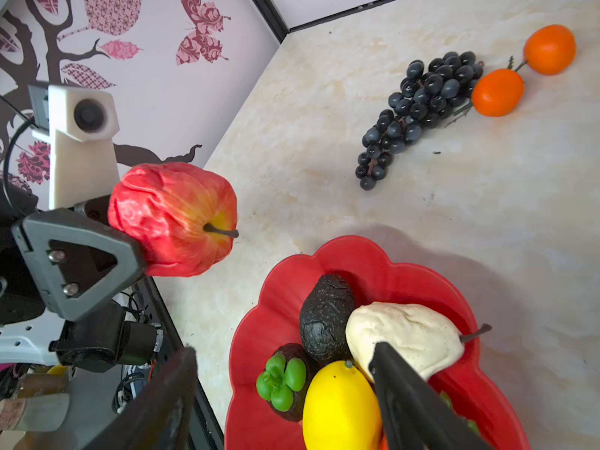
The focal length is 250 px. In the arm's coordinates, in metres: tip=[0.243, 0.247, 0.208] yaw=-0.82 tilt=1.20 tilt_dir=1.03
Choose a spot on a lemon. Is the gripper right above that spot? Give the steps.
Lemon: pixel (342, 414)
Spot straight below the gripper: (415, 395)
Error right in the image ≈ -0.038 m
Error up in the image ≈ -0.014 m
Image right, in the arm's axes = (cos(yaw), sin(yaw)) = (cos(-0.82), sin(-0.82)) = (0.682, -0.731)
Image up, in the arm's axes = (-sin(yaw), cos(yaw)) = (0.731, 0.682)
Move = error right × image right + error up × image up = -0.038 × (0.682, -0.731) + (-0.014) × (0.731, 0.682) = (-0.036, 0.018) m
Goal = tip + move = (0.243, 0.247) + (-0.036, 0.018) = (0.207, 0.265) m
Distance to move = √((-0.036)² + 0.018²) = 0.040 m
Lined up (within 0.02 m)? 0.040 ≥ 0.02, so no
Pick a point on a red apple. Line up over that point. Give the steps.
Red apple: pixel (172, 205)
Spot straight below the gripper: (415, 395)
Error right in the image ≈ -0.042 m
Error up in the image ≈ 0.064 m
Image right, in the arm's axes = (cos(yaw), sin(yaw)) = (cos(-0.82), sin(-0.82)) = (0.682, -0.731)
Image up, in the arm's axes = (-sin(yaw), cos(yaw)) = (0.731, 0.682)
Move = error right × image right + error up × image up = -0.042 × (0.682, -0.731) + 0.064 × (0.731, 0.682) = (0.018, 0.074) m
Goal = tip + move = (0.243, 0.247) + (0.018, 0.074) = (0.261, 0.321) m
Distance to move = √(0.018² + 0.074²) = 0.076 m
Lined up already (within 0.02 m)? 0.076 ≥ 0.02, so no
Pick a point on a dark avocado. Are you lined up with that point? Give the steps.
Dark avocado: pixel (327, 308)
Spot straight below the gripper: (415, 395)
Error right in the image ≈ -0.048 m
Error up in the image ≈ 0.064 m
Image right, in the arm's axes = (cos(yaw), sin(yaw)) = (cos(-0.82), sin(-0.82)) = (0.682, -0.731)
Image up, in the arm's axes = (-sin(yaw), cos(yaw)) = (0.731, 0.682)
Move = error right × image right + error up × image up = -0.048 × (0.682, -0.731) + 0.064 × (0.731, 0.682) = (0.014, 0.079) m
Goal = tip + move = (0.243, 0.247) + (0.014, 0.079) = (0.257, 0.326) m
Distance to move = √(0.014² + 0.079²) = 0.080 m
Lined up (within 0.02 m)? 0.080 ≥ 0.02, so no
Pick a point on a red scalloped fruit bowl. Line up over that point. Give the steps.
Red scalloped fruit bowl: pixel (350, 257)
Spot straight below the gripper: (415, 395)
Error right in the image ≈ -0.022 m
Error up in the image ≈ 0.114 m
Image right, in the arm's axes = (cos(yaw), sin(yaw)) = (cos(-0.82), sin(-0.82)) = (0.682, -0.731)
Image up, in the arm's axes = (-sin(yaw), cos(yaw)) = (0.731, 0.682)
Move = error right × image right + error up × image up = -0.022 × (0.682, -0.731) + 0.114 × (0.731, 0.682) = (0.068, 0.094) m
Goal = tip + move = (0.243, 0.247) + (0.068, 0.094) = (0.311, 0.341) m
Distance to move = √(0.068² + 0.094²) = 0.116 m
Lined up already (within 0.02 m)? 0.116 ≥ 0.02, so no
